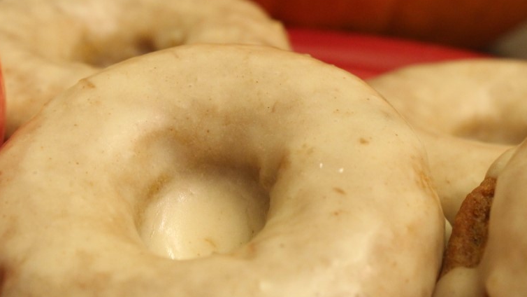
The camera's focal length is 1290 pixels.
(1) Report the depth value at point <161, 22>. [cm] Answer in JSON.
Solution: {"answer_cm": 30.8}
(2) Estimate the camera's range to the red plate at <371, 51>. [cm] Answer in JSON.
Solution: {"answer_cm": 36.7}
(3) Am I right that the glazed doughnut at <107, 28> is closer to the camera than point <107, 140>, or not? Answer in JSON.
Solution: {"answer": false}
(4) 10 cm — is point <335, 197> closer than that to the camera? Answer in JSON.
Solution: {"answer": false}
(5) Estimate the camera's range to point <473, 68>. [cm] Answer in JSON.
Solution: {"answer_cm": 30.7}
